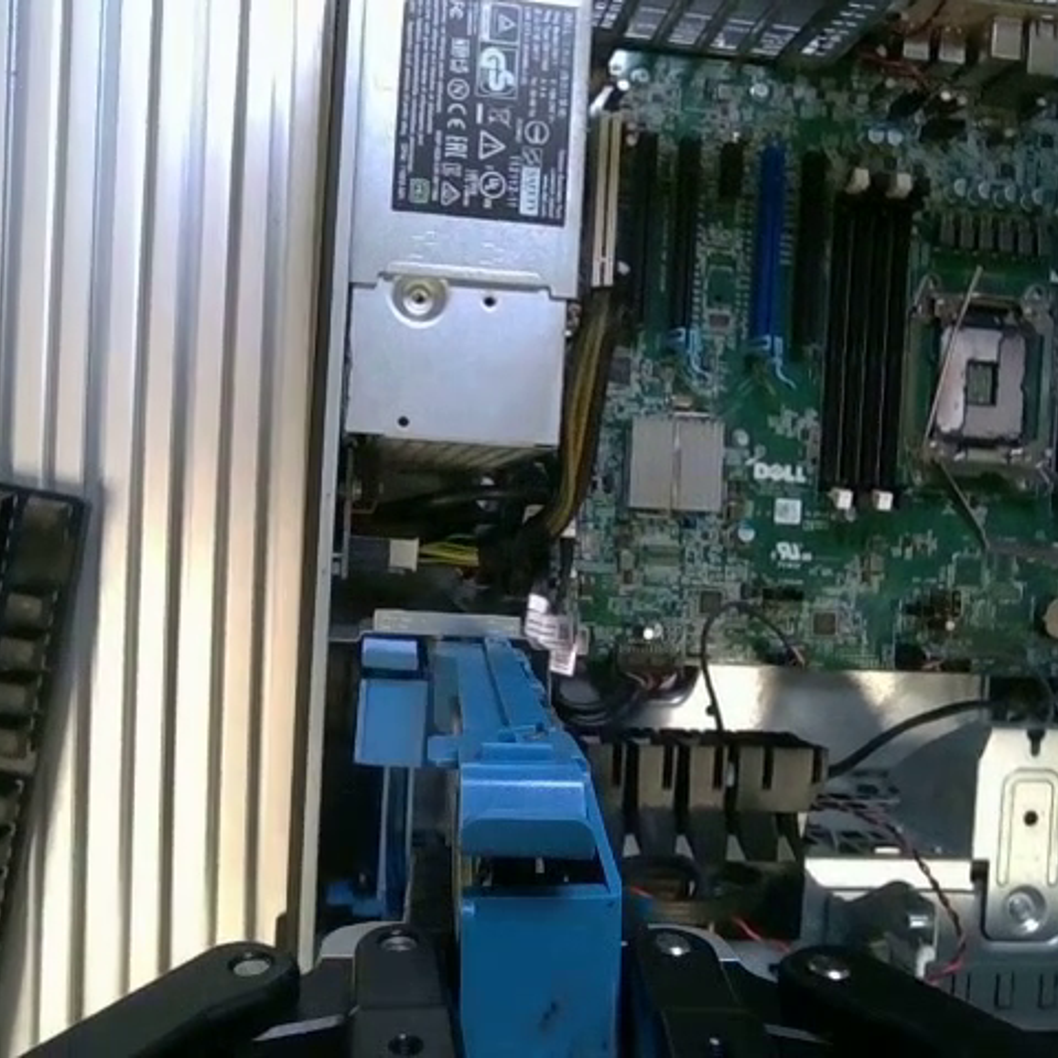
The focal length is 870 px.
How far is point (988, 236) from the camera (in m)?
0.411
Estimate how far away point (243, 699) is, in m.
0.404
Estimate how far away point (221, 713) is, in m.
0.405
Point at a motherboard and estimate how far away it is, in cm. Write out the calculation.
Position in the image: (878, 380)
Edges: (859, 666), (873, 63)
Size in pixels = √((873 − 859)² + (666 − 63)²) = 603 px
Real size ≈ 28.7 cm
Depth = focal length × real size ÷ size in pixels = 870 × 28.7 ÷ 603 = 41.4 cm
